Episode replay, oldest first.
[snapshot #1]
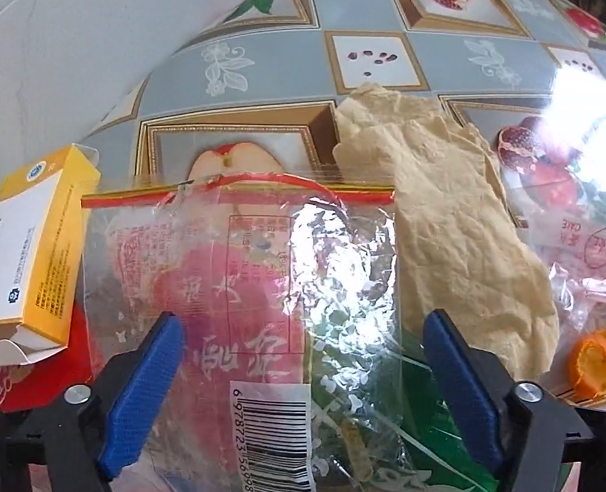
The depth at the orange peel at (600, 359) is 139 mm.
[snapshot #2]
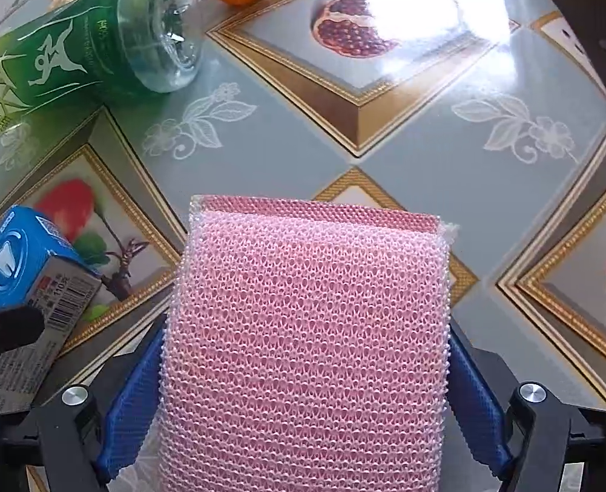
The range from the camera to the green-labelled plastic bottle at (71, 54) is 133 mm.
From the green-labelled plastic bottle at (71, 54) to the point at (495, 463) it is 214 mm.
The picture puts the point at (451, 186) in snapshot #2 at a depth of 139 mm.
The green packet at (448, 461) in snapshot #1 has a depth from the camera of 98 mm.
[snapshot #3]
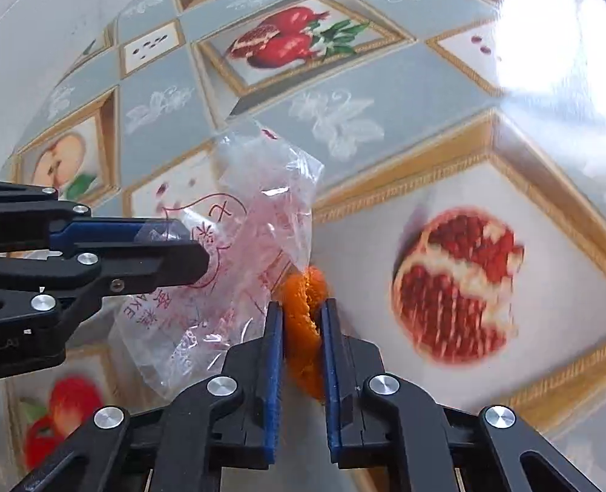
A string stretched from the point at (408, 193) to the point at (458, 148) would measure 34 mm.
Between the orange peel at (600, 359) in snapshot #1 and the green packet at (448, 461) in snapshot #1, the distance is 114 mm.
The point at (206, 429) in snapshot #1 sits 107 mm from the camera.
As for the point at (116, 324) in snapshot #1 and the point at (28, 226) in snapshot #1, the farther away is the point at (28, 226) in snapshot #1.
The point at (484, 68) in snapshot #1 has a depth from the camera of 242 mm.
